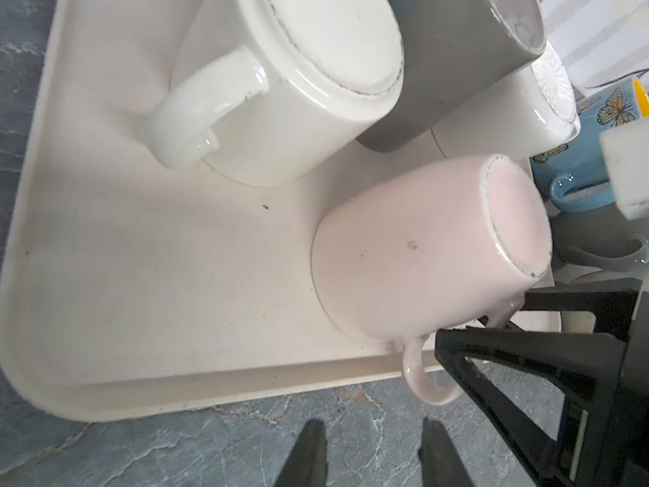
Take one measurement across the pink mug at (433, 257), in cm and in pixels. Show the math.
True span ≈ 11.5 cm
Endpoints: (362, 339), (515, 164)
Span in pixels = √((515 − 362)² + (339 − 164)²) = 232 px
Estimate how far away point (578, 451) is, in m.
0.131
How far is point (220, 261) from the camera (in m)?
0.178
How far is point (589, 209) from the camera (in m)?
0.388
